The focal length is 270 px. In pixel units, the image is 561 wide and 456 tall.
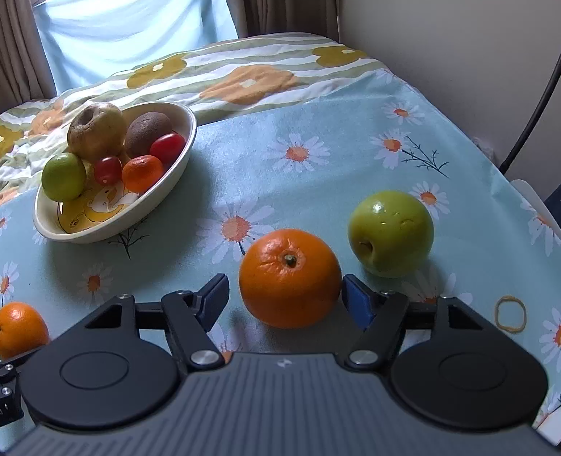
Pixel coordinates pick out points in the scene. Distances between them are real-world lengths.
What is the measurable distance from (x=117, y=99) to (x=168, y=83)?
0.210 m

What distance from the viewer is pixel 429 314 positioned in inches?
3.21

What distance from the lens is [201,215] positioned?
21.1cm

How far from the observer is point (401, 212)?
0.464ft

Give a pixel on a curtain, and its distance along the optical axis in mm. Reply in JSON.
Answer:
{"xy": [135, 32], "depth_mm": 1010}

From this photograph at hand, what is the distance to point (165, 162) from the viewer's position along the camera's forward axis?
0.724 ft

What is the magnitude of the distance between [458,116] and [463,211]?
70.6 centimetres

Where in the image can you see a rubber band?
(511, 314)

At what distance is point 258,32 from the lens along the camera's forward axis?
1161mm

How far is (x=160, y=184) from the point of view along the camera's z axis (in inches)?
7.33

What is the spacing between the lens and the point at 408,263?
0.473ft

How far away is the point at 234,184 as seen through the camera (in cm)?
22.9

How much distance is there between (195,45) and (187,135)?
1.376 meters

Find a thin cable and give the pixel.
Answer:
(547,95)

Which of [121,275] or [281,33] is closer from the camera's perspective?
[121,275]

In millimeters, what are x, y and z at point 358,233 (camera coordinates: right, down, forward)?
(46, 3, 154)

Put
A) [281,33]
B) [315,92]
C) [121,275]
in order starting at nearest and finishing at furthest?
[121,275] → [315,92] → [281,33]

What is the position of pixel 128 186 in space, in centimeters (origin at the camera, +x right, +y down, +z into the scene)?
(-13.0, -3.4, 20.3)

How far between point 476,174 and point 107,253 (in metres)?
0.349

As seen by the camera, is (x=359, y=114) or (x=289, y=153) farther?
(x=359, y=114)

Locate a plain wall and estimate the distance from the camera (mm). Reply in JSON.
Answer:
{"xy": [443, 65], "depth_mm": 627}
